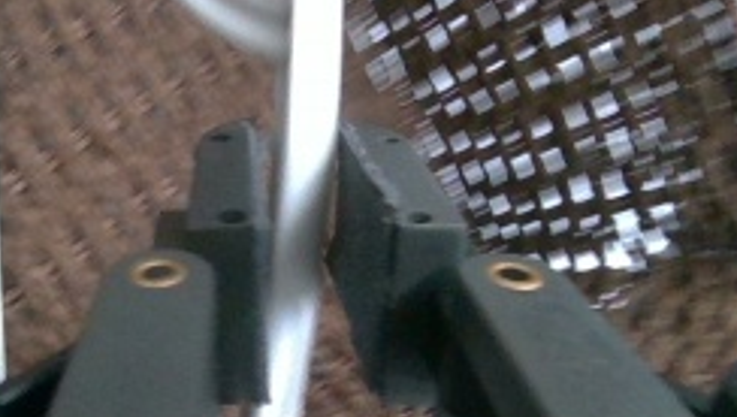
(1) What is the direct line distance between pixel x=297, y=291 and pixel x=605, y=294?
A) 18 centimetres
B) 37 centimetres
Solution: A
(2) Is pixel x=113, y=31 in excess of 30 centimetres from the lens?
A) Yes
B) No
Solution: B
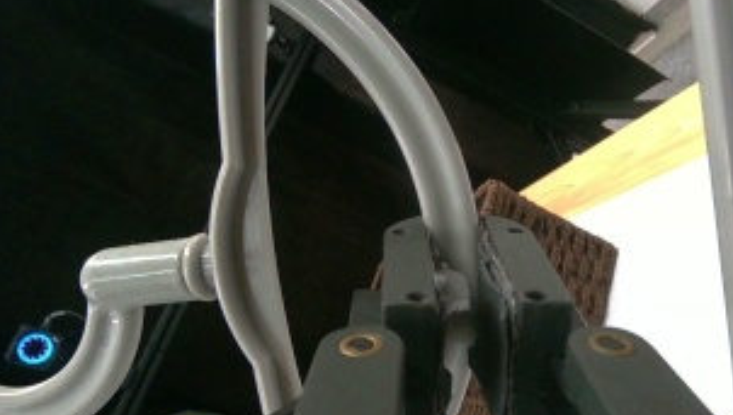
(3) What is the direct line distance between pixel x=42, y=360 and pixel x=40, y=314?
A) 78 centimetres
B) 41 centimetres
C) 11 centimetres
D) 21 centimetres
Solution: C
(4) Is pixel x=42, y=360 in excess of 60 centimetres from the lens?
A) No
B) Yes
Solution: B
